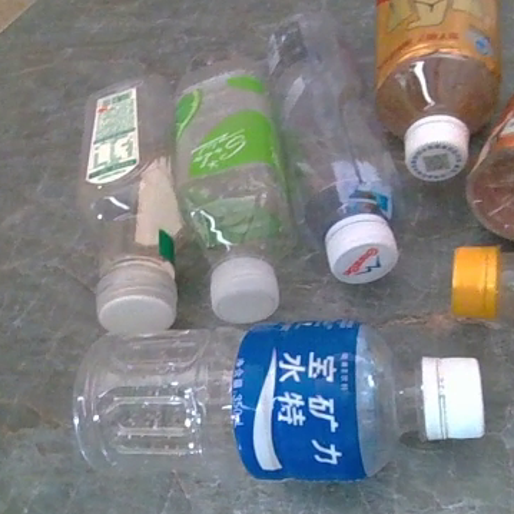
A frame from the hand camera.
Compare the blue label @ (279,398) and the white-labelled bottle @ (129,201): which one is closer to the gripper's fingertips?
The blue label

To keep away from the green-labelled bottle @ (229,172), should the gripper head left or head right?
Right

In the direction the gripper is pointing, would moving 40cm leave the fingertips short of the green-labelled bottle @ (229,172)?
No

